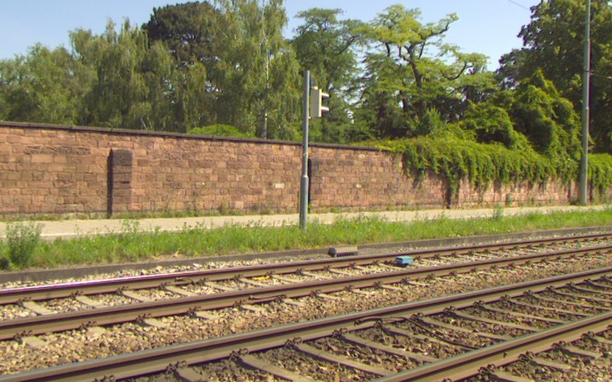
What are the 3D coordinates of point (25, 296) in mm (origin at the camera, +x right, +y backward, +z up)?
(-3164, -7193, -1151)

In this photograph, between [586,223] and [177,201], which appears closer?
[177,201]

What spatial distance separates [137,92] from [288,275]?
39.4 m

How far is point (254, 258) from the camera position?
1085 centimetres

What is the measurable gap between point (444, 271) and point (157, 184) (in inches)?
327

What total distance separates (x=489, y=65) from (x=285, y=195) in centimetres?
3811

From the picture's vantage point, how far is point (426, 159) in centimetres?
2461

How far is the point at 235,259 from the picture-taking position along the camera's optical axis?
1057cm

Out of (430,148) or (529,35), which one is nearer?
(430,148)

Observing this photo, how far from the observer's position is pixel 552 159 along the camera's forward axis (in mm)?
32740

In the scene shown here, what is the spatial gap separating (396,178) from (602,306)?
1523 cm

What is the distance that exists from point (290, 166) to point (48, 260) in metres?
11.8

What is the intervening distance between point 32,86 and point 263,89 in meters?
33.0

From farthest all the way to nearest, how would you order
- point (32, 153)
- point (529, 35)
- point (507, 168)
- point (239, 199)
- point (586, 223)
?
point (529, 35) > point (507, 168) > point (586, 223) > point (239, 199) > point (32, 153)

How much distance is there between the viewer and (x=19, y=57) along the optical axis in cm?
6195

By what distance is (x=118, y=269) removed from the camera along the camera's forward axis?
29.3 ft

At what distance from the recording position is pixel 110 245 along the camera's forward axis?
967 cm

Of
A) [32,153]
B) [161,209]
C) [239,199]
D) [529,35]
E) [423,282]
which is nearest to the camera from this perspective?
[423,282]

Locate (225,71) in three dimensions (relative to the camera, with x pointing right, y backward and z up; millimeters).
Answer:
(-4933, -40296, 7060)

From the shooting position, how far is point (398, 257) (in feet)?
38.8

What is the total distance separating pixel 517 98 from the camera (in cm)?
3356

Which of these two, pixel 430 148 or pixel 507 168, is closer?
pixel 430 148

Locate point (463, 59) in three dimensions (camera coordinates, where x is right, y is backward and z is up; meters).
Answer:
(10.83, -48.06, 8.84)
